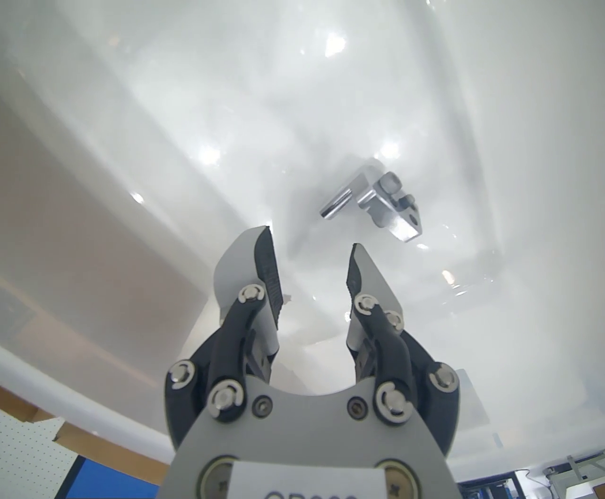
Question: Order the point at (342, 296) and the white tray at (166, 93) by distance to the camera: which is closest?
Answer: the white tray at (166, 93)

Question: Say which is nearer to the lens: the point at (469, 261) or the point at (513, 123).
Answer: the point at (513, 123)

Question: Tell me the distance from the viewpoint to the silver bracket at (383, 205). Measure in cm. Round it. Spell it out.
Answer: eleven centimetres

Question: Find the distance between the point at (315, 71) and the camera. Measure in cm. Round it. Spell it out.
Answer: ten centimetres

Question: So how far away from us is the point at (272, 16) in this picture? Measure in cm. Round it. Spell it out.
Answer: nine centimetres

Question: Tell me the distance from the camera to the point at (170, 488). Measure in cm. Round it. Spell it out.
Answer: five centimetres

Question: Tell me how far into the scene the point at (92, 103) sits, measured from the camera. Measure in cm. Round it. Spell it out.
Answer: eleven centimetres

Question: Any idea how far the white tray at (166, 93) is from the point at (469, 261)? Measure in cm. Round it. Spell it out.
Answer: twenty centimetres

